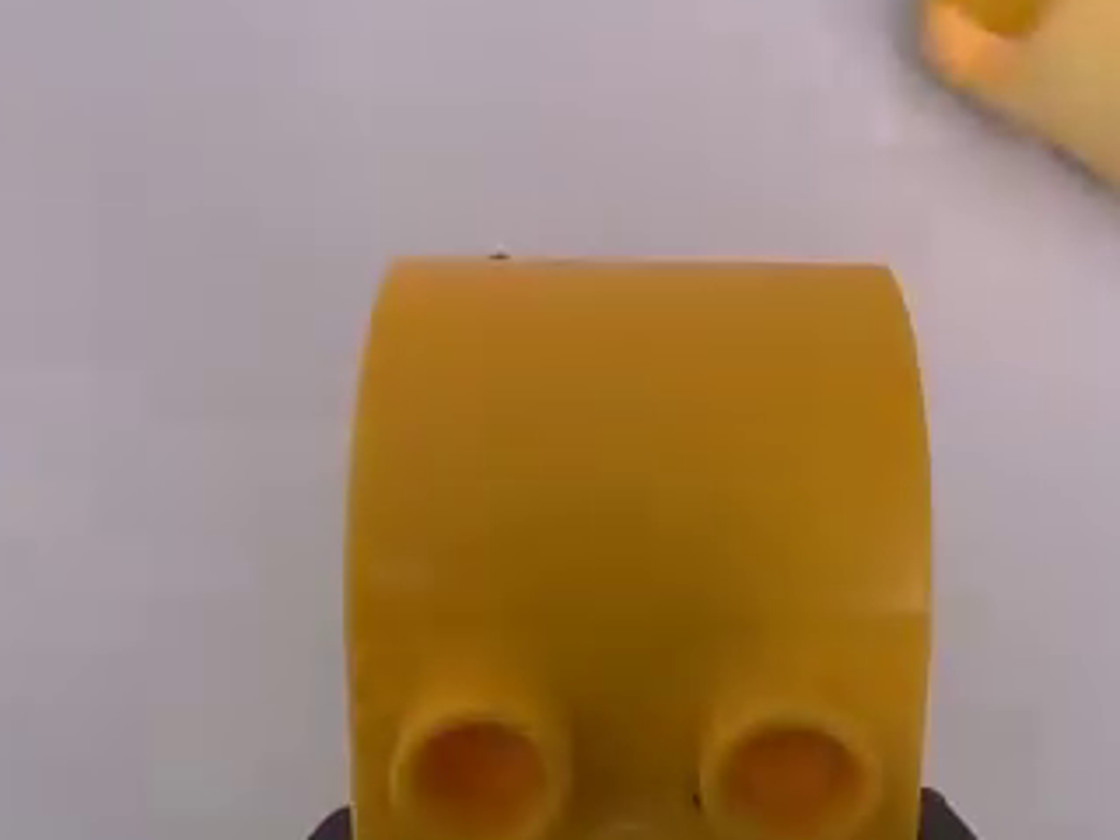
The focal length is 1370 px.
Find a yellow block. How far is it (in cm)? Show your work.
Position in the image: (642, 474)
Endpoints: (351, 719), (925, 719)
Apparent size = 925 - 351 = 574 px
Physical size: about 3.1 cm
Distance = focal length * physical size / apparent size = 1370 * 3.1 / 574 = 7.4 cm
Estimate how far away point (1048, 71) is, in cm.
14.3
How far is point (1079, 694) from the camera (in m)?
0.177
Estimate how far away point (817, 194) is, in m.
0.173
